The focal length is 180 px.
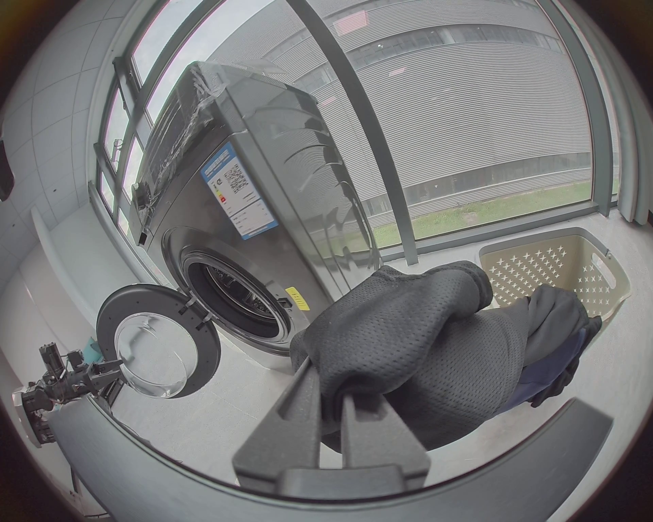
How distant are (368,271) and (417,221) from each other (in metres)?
0.671

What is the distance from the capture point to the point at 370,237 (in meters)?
0.537

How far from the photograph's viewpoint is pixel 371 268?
1.552 feet

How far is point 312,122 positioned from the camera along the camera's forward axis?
0.332 meters

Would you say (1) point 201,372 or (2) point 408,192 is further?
(2) point 408,192

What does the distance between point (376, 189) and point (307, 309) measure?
755mm

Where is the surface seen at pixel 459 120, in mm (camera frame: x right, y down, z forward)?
(605, -640, 541)

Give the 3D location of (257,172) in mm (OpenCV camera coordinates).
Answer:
(-75, -96, 172)

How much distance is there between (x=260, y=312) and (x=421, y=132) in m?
1.023

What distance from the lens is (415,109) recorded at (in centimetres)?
58.5

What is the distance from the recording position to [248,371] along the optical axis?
77.9cm

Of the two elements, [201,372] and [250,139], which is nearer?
[250,139]

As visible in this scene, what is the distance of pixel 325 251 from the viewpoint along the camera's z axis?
26.6cm

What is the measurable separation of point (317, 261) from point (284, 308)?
136mm

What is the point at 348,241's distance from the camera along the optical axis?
1.181ft

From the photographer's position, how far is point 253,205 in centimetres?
18.9

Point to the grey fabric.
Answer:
(422, 332)

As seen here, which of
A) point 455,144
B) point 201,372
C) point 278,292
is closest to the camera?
point 278,292
